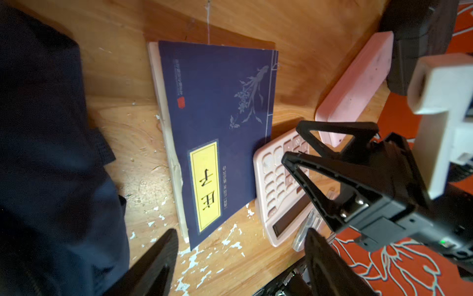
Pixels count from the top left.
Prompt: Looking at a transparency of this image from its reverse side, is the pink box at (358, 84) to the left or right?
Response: Left

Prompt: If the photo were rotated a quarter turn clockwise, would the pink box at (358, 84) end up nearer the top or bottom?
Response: Bottom

